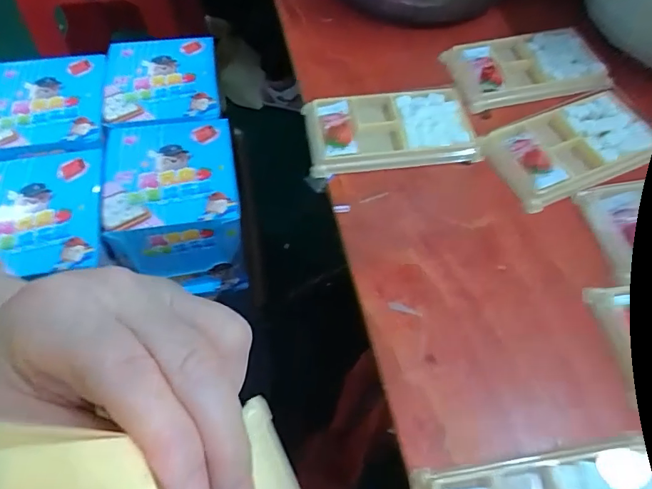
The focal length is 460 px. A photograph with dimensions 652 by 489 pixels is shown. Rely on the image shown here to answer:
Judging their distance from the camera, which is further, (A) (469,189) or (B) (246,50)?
(B) (246,50)

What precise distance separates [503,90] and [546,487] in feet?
1.041

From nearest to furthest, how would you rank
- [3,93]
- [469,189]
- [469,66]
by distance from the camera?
1. [469,189]
2. [469,66]
3. [3,93]

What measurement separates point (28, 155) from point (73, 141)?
0.054 metres

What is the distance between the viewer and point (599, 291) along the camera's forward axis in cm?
32.0

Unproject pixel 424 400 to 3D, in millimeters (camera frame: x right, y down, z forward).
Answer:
(61, 97, 289)

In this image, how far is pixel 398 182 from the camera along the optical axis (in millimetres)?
375

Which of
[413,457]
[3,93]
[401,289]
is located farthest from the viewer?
[3,93]

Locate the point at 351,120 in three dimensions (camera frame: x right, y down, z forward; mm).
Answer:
(21, -104, 387)

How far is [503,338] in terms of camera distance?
311 millimetres

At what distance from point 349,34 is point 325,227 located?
2.155 ft

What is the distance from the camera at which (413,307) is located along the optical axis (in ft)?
1.043

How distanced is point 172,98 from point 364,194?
36.5 cm

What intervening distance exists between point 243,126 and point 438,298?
108.4 centimetres

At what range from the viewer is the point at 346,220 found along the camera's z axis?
1.166 feet

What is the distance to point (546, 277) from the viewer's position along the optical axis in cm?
33.6

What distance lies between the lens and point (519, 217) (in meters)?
0.354

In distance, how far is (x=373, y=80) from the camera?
1.444ft

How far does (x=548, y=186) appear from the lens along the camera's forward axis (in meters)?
0.361

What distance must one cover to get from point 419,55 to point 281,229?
2.310ft

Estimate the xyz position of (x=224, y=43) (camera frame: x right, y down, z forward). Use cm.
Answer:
(-25.9, -51.2, 118.3)

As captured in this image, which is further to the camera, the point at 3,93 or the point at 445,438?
the point at 3,93

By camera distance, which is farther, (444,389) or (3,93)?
(3,93)
